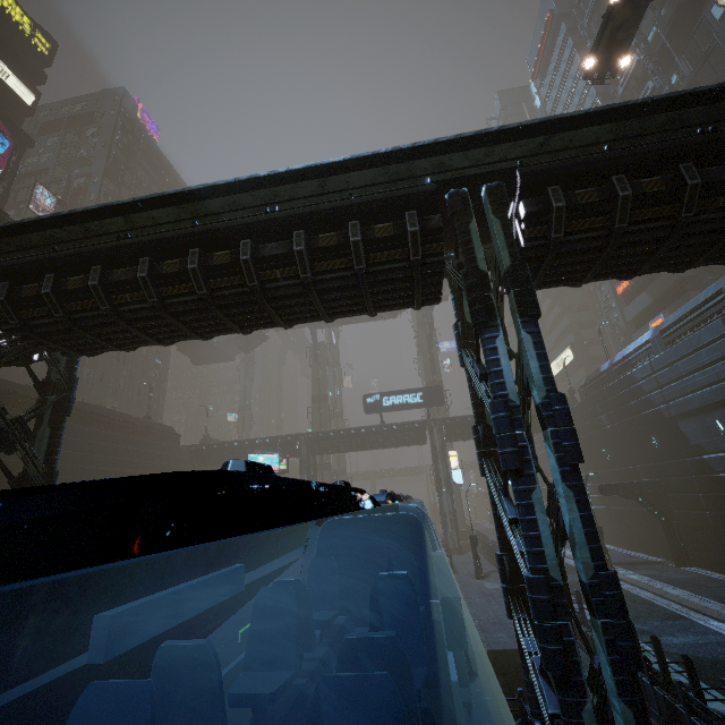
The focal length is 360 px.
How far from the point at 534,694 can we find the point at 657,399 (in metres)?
21.4

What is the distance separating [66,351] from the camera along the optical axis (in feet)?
36.4

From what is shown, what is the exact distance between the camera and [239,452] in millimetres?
38219

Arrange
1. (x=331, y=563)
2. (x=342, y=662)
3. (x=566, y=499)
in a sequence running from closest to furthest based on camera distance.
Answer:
(x=342, y=662) < (x=331, y=563) < (x=566, y=499)

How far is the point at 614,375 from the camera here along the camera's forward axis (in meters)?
27.4

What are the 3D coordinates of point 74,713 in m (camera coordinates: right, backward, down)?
(-1.41, -1.78, 1.72)

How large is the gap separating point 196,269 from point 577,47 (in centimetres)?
5828

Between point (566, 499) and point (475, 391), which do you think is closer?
point (566, 499)

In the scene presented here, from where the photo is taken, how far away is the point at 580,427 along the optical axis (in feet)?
109

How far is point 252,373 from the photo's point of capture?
212ft

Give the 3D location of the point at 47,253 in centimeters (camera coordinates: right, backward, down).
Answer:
(-836, -961, -290)

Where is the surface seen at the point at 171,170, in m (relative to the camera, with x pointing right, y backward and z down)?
(-33.03, -62.72, -33.22)

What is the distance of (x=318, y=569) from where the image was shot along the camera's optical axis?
18.0 ft

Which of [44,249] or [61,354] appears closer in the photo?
[44,249]

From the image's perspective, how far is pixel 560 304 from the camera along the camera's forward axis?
60.3m

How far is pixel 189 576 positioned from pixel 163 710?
30.9ft

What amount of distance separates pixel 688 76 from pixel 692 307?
88.6 ft

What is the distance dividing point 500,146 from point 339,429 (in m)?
31.6

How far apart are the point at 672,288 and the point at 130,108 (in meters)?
70.9

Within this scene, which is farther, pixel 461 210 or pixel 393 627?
pixel 461 210

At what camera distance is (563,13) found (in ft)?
149

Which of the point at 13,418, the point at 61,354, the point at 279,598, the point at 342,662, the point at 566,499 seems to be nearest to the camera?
the point at 342,662

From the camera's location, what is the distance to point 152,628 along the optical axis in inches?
104
